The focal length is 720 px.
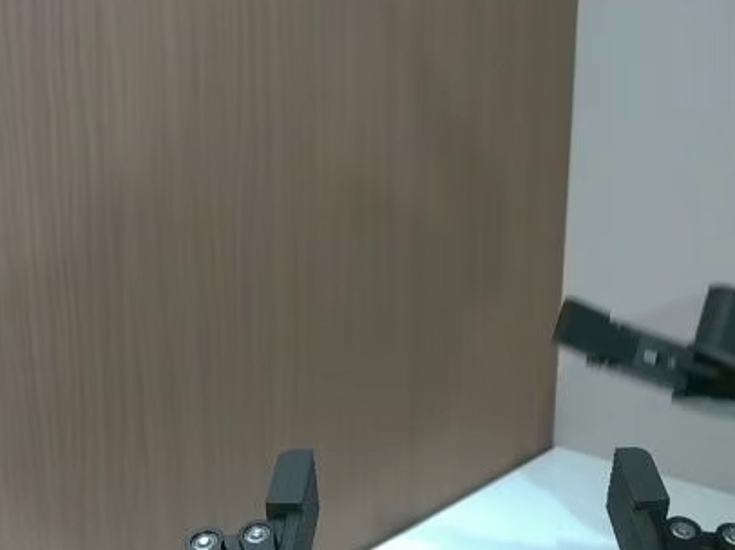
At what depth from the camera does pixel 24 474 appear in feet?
1.350

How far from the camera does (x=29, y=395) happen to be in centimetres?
41.1

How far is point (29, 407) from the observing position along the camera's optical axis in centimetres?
41.1

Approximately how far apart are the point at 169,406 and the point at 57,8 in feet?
0.792

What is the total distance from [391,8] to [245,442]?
36.3 cm

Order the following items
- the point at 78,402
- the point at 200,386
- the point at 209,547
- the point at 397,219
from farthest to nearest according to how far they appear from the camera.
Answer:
1. the point at 397,219
2. the point at 200,386
3. the point at 78,402
4. the point at 209,547

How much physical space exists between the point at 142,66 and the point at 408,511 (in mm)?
463

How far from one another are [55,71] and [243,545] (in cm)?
33.2

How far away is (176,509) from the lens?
0.488 metres

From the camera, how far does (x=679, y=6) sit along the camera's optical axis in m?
0.733

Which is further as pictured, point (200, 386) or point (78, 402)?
point (200, 386)

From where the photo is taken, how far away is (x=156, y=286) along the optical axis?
463 mm

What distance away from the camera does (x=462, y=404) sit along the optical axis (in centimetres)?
73.7

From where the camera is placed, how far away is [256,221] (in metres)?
0.516

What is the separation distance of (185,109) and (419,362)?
32.1 cm

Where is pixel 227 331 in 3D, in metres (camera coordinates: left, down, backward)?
(0.096, 0.040, -0.506)

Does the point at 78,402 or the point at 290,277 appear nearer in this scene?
the point at 78,402

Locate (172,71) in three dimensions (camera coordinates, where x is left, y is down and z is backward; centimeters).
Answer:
(11.7, -12.4, -45.8)

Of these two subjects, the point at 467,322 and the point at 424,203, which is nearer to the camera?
the point at 424,203

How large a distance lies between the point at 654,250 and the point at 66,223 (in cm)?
61.2

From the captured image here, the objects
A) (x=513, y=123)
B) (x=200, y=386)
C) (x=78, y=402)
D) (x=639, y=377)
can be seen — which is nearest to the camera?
(x=639, y=377)

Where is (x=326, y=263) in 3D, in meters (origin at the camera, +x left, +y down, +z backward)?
(0.031, -0.008, -0.570)

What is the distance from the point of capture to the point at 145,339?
1.509 feet
